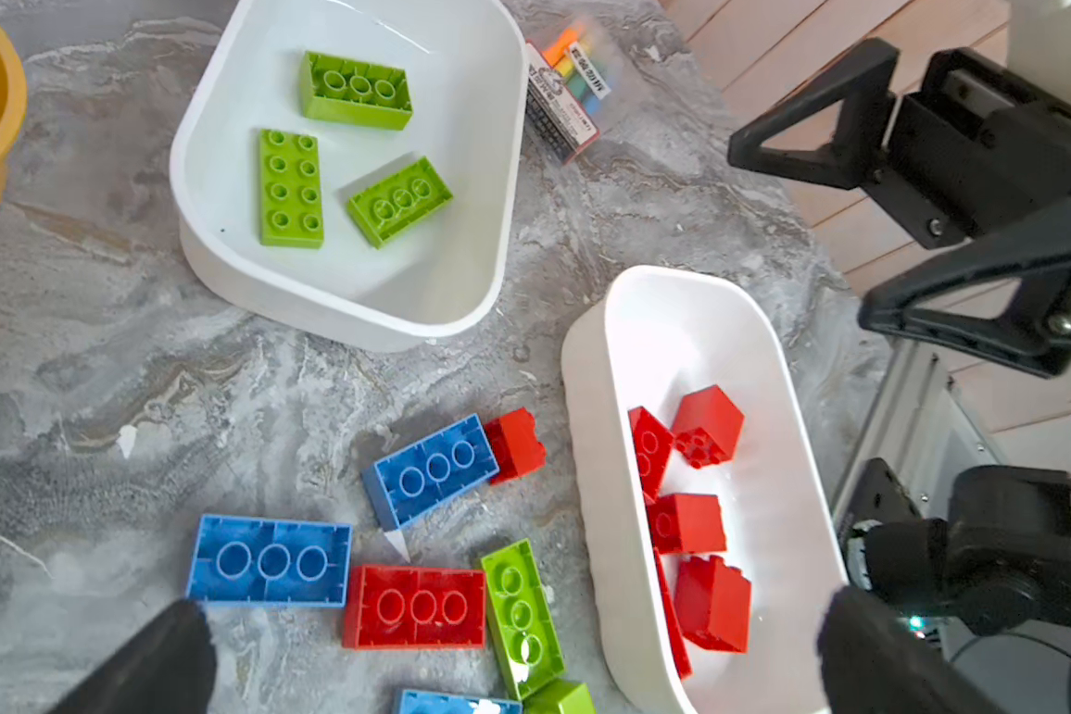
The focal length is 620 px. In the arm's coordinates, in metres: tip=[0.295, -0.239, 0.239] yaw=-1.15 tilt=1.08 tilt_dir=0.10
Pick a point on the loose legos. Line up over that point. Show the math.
Loose legos: pixel (270, 561)
Where the gripper would land: (239, 655)
Error right in the picture ≈ 0.004 m
Error up in the picture ≈ 0.032 m
Picture right, in the arm's axes = (cos(yaw), sin(yaw)) = (cos(-1.15), sin(-1.15)) = (0.408, -0.913)
Picture up, in the arm's axes = (-sin(yaw), cos(yaw)) = (0.913, 0.408)
Move = error right × picture right + error up × picture up = 0.004 × (0.408, -0.913) + 0.032 × (0.913, 0.408) = (0.031, 0.009) m
Goal = tip + move = (0.295, -0.239) + (0.031, 0.009) = (0.326, -0.230) m
Distance to move = √(0.031² + 0.009²) = 0.032 m
Lined up to begin with (within 0.02 m)? 0.032 ≥ 0.02, so no
